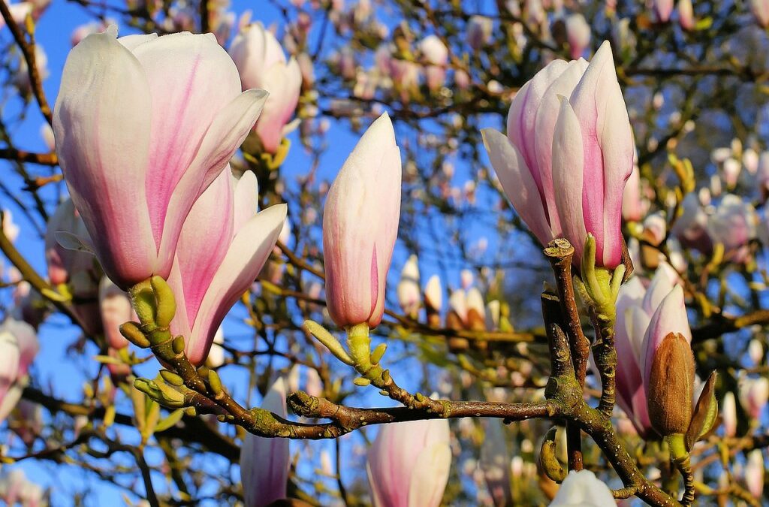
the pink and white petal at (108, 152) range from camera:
0.33 metres
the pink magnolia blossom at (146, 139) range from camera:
0.34 metres
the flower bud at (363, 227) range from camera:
0.38 metres
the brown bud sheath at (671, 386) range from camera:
0.41 metres
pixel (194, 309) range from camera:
0.38 metres
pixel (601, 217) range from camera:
0.39 metres
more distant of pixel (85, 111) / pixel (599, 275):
Pixel (599, 275)
